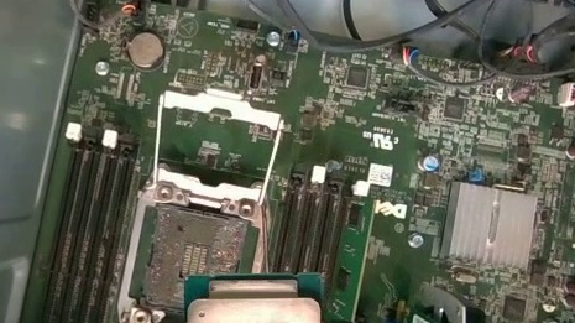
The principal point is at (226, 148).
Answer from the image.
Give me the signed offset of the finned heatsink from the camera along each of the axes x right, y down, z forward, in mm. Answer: (144, 41, 267)
